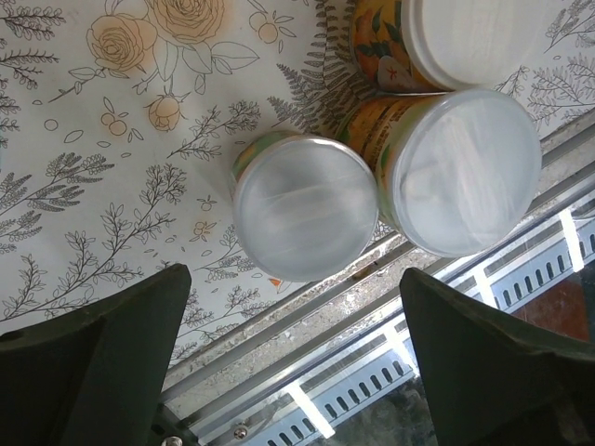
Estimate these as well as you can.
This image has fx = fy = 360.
Q: Estimate how far the surface at (203, 418) lies from the surface at (315, 18) in the physical scene.
A: The Euclidean distance from the surface at (315, 18) to the surface at (203, 418) measures 281 millimeters.
Q: Distance of the surface at (200, 34) relative to the surface at (479, 126)?
A: The vector from the surface at (479, 126) to the surface at (200, 34) has a length of 147 millimeters.
Q: Quick one: depth of the surface at (203, 418)?
A: Looking through the camera, the surface at (203, 418) is about 268 millimeters away.
Q: Need to know if the surface at (355, 269) is further from the camera than the surface at (15, 212). Yes or no?
A: Yes.
Q: Depth to the surface at (200, 34), please.
A: From the viewpoint of this photo, the surface at (200, 34) is 191 millimeters away.
